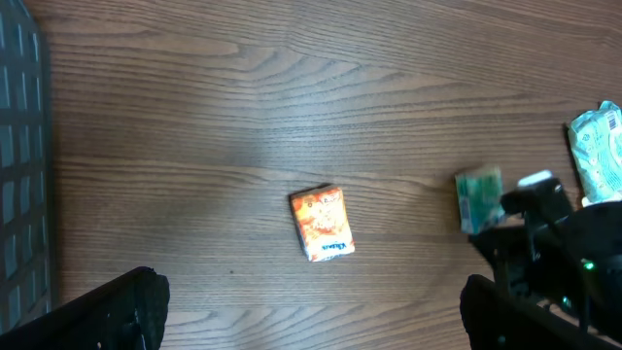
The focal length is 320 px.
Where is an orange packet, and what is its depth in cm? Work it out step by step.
Pixel: (318, 204)
Opposite edges: (314, 190), (331, 259)
Size in pixels = √((331 - 314)² + (259 - 190)²) = 71 px
Actual size ≈ 7.8 cm
Depth = focal length × actual size / size in pixels = 320 × 7.8 / 71 = 35.2 cm
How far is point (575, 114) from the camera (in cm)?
43.1
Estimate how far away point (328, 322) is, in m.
0.383
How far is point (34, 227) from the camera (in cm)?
24.3
